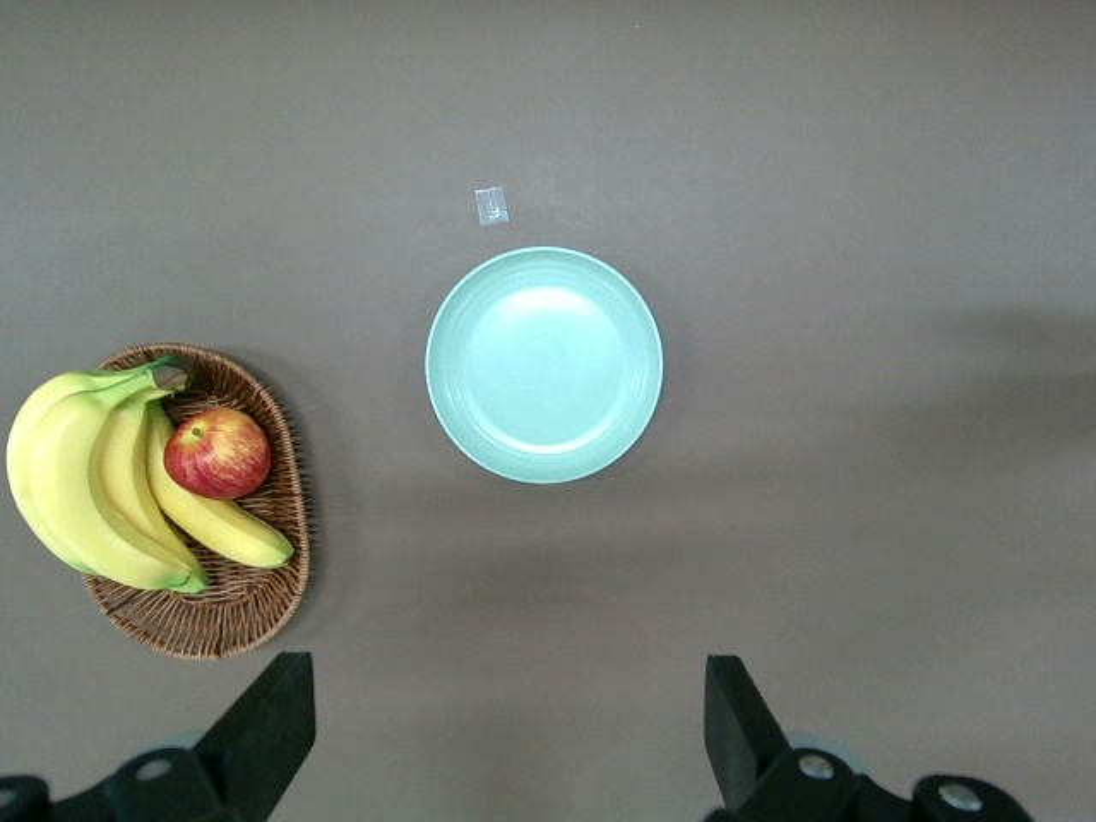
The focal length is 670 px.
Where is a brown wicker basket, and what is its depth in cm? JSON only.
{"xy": [249, 603], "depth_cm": 59.7}
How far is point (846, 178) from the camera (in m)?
0.552
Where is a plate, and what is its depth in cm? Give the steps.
Pixel: (542, 346)
Opposite edges: (425, 364), (661, 364)
Span in pixels = 661 − 425 = 236 px
Real span ≈ 19.7 cm
Distance = focal length × real span / span in pixels = 670 × 19.7 / 236 = 55.9 cm
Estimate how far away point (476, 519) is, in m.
0.595
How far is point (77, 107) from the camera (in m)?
0.552
